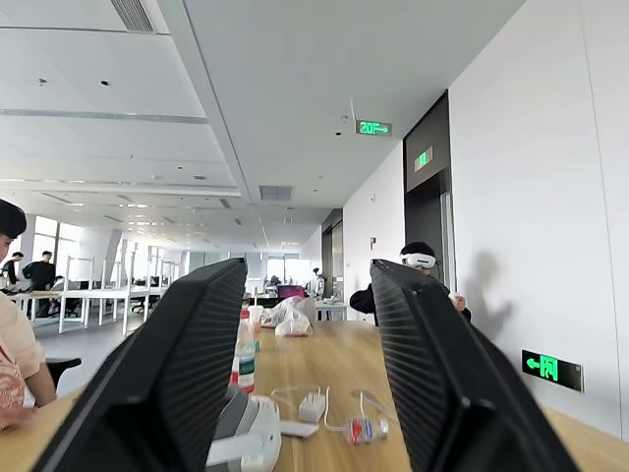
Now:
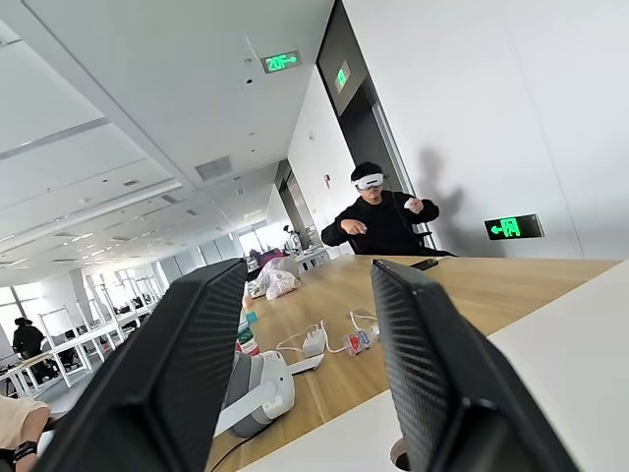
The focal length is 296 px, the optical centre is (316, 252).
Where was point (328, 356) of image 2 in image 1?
[322, 430]
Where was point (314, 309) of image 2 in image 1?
[319, 366]
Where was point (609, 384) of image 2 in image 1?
out of view
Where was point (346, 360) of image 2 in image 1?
[340, 444]
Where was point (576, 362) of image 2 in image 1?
out of view
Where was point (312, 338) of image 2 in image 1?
[311, 401]
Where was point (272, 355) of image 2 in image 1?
[269, 404]
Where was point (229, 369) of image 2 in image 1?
on the gripper
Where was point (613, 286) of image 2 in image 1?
out of view
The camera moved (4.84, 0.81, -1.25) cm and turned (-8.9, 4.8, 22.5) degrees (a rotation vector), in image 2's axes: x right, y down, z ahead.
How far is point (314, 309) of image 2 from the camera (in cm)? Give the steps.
Match in image 1: (319, 366)
Lens distortion: small
With the camera's turn undone = (319, 366) rotated by (8.9, -4.8, -22.5) degrees = (328, 312)
Parallax in x = 328 − 314 = 14 px
Pixels from centre = 328 − 316 = 12 px
Depth = (focal length × move right − pixels from centre × move ahead) ÷ parallax = (296 × 4.84 − 12 × (-1.25)) ÷ 14 = (1432.64 − (-15)) ÷ 14 = 1447.64 ÷ 14 = 103.4 cm
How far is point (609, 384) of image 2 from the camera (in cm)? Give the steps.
Match in image 1: out of view, so can't triangulate
Estimated depth ≈ 30.6 cm
